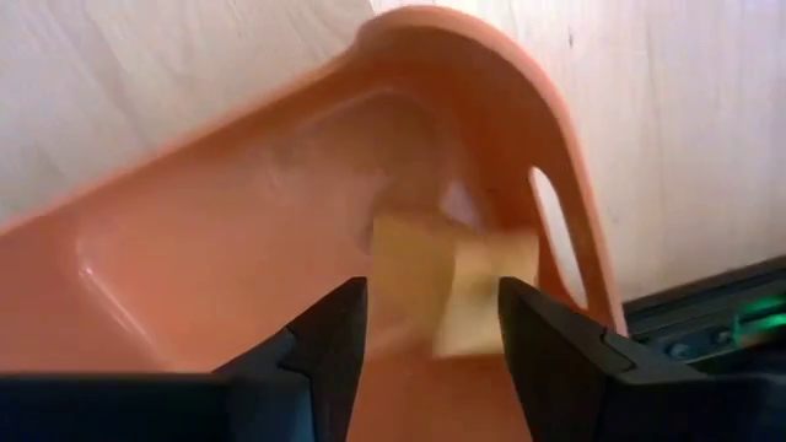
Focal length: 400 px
How far must you still advance to be level with the orange tray located at (x=221, y=246)? Spell it out. Three inches.
My fingers vs the orange tray located at (x=221, y=246): how far apart, left to right? Spell it out. Left: three inches.
